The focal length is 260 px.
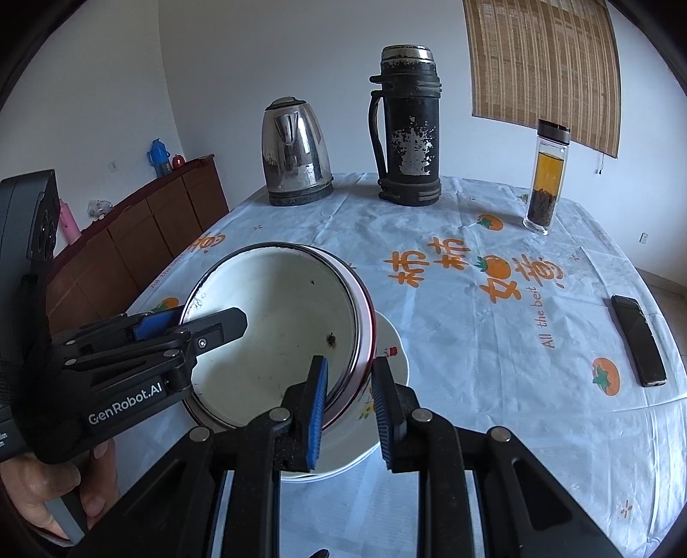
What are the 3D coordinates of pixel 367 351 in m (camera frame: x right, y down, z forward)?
(0.010, 0.026, 0.122)

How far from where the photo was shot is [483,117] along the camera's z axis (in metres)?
1.235

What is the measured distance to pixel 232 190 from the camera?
2196mm

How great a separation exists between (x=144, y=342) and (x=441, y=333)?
0.260m

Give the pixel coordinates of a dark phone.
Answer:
(639, 338)

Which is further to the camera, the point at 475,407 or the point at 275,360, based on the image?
the point at 475,407

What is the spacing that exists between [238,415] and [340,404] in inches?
2.89

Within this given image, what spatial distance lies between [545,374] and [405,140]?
17.10 inches

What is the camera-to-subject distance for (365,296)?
139 millimetres

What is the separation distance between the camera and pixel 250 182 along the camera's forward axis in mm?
2084

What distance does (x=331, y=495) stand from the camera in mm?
160

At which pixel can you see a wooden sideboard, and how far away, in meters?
(141, 231), 1.478 meters

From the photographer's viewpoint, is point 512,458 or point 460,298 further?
point 460,298

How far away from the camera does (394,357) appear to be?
0.206m

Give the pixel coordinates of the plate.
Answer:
(395, 356)

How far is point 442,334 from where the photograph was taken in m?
0.265

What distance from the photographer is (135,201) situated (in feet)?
4.549

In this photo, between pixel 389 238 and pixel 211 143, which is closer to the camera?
pixel 389 238

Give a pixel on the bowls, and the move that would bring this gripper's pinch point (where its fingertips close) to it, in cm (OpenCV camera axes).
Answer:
(274, 326), offset (-5.1, -1.5, 4.9)

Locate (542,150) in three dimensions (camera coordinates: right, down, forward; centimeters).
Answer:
(34.8, -25.7, 31.7)

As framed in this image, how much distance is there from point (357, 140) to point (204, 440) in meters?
1.897
